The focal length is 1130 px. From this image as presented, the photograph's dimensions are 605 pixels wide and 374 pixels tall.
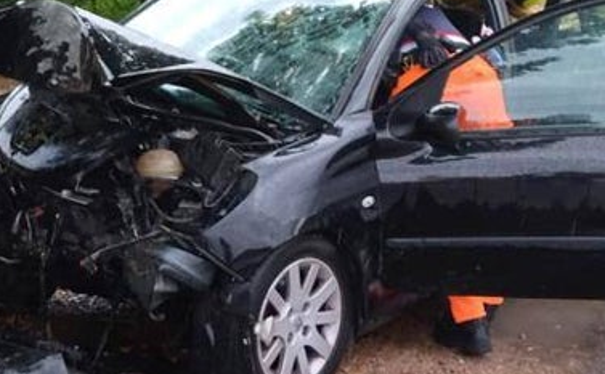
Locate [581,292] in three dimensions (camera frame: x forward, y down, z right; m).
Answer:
(4.39, 0.41, 1.08)

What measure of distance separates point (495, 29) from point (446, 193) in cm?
113

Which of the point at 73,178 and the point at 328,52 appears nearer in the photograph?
the point at 73,178

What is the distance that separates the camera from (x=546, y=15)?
4524mm

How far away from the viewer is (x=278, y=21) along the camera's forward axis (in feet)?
15.8

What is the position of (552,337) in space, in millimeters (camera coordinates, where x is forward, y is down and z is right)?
(5038, 668, 1108)

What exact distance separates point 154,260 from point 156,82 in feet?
2.17

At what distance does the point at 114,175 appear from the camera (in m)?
3.98

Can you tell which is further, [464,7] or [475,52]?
[464,7]

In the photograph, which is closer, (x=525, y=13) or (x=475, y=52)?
(x=475, y=52)

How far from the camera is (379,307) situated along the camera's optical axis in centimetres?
450

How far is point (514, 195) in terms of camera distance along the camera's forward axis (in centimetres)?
436

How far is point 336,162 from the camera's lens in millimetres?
4187

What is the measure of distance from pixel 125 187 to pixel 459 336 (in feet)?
5.46

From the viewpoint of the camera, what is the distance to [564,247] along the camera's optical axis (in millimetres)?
4375

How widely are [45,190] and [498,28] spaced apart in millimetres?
2274

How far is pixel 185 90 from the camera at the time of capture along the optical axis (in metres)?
4.27

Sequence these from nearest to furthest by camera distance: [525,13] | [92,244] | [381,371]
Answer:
1. [92,244]
2. [381,371]
3. [525,13]

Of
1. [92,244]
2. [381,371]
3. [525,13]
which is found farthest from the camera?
[525,13]

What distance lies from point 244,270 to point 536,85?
4.87 ft

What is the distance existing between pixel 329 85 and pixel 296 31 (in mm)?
390

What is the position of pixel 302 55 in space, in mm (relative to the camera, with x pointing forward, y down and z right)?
(4645, -543, 0)

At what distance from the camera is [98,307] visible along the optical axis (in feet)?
16.4
